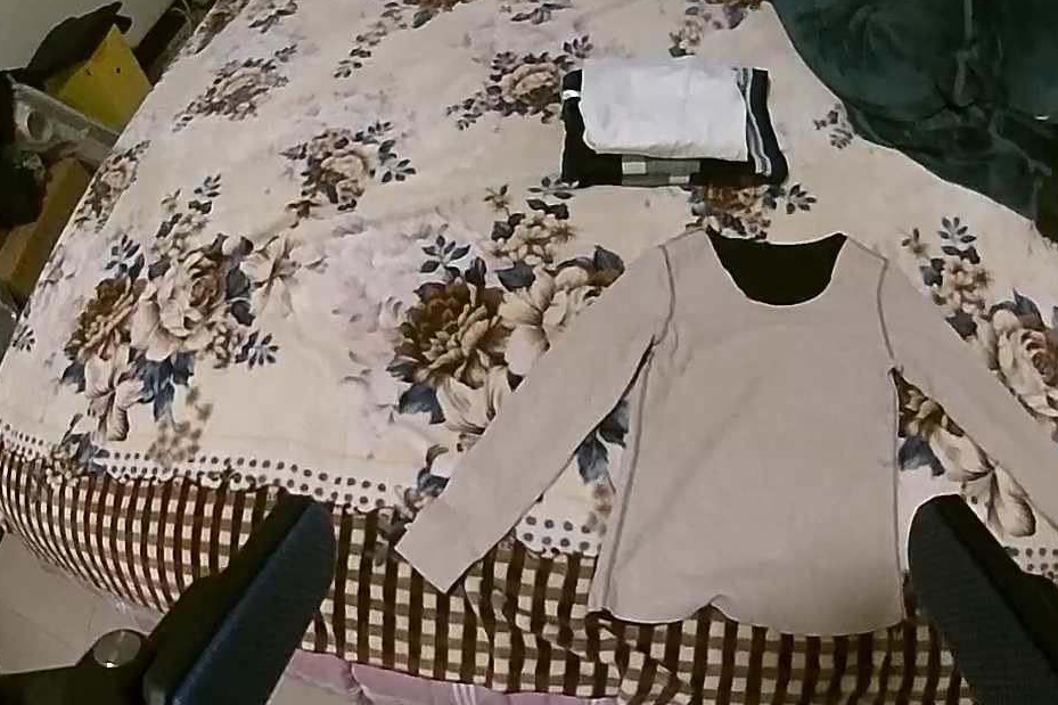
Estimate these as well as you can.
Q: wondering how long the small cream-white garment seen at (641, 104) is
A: Roughly 19.7 centimetres.
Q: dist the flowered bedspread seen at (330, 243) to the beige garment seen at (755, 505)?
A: roughly 53.8 centimetres
